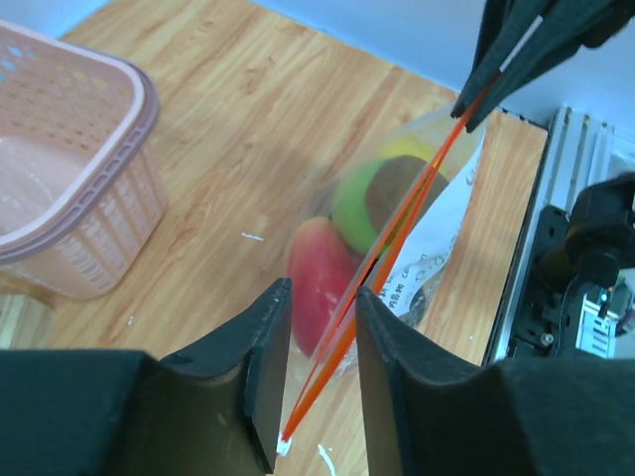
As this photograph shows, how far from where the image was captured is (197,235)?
1.482 feet

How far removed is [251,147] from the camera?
0.516m

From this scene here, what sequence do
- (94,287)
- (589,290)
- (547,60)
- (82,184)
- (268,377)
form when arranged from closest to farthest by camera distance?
(268,377), (547,60), (82,184), (94,287), (589,290)

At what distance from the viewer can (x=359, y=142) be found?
1.777 feet

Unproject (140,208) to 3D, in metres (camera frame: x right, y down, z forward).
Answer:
(-0.181, -0.032, 0.380)

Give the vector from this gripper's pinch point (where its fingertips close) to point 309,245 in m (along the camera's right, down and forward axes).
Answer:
(-0.011, -0.015, 0.171)

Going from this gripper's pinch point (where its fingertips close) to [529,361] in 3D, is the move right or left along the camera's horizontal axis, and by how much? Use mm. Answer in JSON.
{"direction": "right", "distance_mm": 19}

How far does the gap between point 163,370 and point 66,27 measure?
737 mm

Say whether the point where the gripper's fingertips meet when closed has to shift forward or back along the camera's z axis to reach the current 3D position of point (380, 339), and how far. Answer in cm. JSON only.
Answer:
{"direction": "back", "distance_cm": 5.9}

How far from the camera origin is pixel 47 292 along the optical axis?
400 mm

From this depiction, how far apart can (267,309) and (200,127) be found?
1.546ft

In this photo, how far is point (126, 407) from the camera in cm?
3.2

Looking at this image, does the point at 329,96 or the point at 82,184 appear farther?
the point at 329,96

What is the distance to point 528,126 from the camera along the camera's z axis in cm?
59.7

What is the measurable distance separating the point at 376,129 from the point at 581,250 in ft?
0.996

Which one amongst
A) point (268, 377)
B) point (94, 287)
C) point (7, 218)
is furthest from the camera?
point (7, 218)

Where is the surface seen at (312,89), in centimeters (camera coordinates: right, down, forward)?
(-1.7, -22.6, 57.7)

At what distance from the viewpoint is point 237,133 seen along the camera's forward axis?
1.719 ft

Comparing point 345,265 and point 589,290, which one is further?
point 589,290

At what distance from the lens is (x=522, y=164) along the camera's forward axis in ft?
1.839

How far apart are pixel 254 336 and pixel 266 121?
49.2cm

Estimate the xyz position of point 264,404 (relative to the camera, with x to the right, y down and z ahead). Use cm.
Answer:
(-1.3, 3.5, 8.3)

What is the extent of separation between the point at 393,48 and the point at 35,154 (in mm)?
561

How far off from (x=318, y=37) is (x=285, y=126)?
8.00 inches

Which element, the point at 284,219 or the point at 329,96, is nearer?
the point at 284,219

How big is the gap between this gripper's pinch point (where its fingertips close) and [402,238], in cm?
7.8

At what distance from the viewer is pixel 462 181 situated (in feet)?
0.723
